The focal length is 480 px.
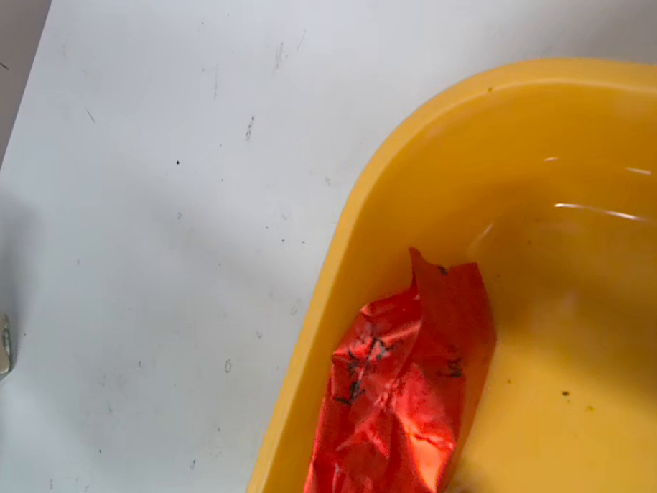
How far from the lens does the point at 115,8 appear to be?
330mm

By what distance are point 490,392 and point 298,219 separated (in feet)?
0.355

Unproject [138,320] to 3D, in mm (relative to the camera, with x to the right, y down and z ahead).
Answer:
(-101, 38, 272)

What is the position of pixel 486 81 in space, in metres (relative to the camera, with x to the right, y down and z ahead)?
(0.037, -0.035, 0.110)

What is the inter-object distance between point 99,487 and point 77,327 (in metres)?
0.086

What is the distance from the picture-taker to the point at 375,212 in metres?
0.127

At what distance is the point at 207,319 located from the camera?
0.797 feet

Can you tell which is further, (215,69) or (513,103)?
(215,69)

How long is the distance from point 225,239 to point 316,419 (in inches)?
5.17

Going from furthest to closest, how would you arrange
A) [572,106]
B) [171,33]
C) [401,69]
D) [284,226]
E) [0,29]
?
[0,29], [171,33], [284,226], [401,69], [572,106]

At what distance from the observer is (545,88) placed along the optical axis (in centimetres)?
10.4

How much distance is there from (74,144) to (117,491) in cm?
20.2

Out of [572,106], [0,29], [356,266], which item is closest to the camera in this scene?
[572,106]

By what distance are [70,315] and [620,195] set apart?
30.0 cm

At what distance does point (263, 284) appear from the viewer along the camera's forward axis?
22.6 centimetres

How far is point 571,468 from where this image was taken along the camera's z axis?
0.463 feet

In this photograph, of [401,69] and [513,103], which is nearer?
[513,103]

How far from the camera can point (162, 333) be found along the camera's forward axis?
260 mm

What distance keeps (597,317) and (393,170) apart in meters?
0.080

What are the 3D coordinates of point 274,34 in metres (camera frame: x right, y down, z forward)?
(-0.025, -0.097, 0.246)

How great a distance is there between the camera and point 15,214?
1.193 feet

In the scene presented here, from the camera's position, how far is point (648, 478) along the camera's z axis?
130 millimetres

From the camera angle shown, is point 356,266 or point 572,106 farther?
point 356,266
